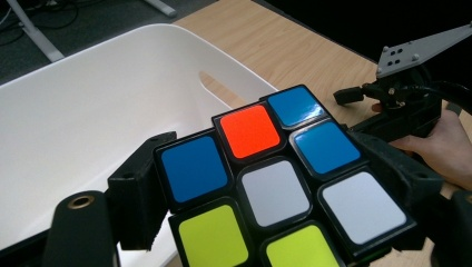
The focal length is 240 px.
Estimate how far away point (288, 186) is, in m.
0.070
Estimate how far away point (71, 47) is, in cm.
142.5
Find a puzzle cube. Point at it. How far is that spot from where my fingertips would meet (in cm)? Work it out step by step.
Where the fingertips would meet: at (256, 149), depth ≈ 11.4 cm
Puzzle cube: at (278, 189), depth ≈ 7.0 cm
Forward = object depth − fingertip depth = 7.0 − 11.4 = -4.4 cm
Right of the fingertips ≈ 0.3 cm
Down from the fingertips ≈ 0.9 cm
Straight-line distance = √(forward² + right² + down²) = √((-4.4)² + 0.3² + 0.9²) = 4.5 cm
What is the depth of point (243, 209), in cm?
6.8
